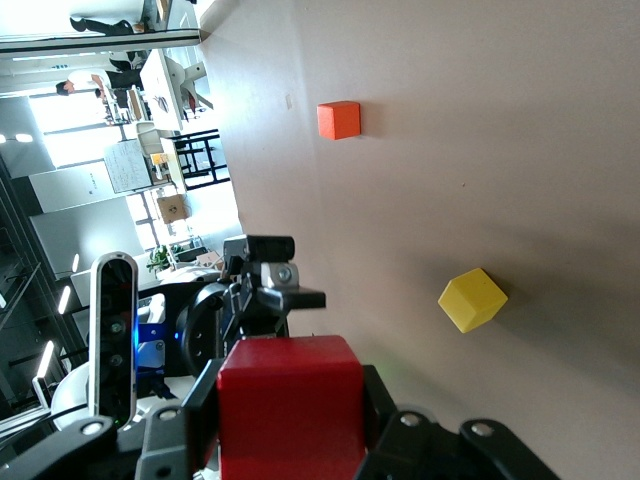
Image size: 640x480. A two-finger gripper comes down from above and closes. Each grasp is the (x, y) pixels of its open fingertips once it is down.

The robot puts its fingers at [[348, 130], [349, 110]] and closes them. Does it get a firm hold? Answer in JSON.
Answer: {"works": false, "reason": "too_narrow"}

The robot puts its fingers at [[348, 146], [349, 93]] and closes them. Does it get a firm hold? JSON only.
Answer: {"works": true}

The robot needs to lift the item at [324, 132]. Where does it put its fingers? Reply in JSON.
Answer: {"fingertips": [[334, 98], [351, 140]]}

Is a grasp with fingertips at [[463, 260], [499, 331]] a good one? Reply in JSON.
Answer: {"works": true}

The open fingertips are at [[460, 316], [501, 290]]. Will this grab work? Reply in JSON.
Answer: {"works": true}

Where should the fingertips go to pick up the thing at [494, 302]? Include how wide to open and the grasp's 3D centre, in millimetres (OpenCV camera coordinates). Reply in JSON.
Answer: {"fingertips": [[453, 275], [497, 328]], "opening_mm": 81, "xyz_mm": [184, 71, 467]}

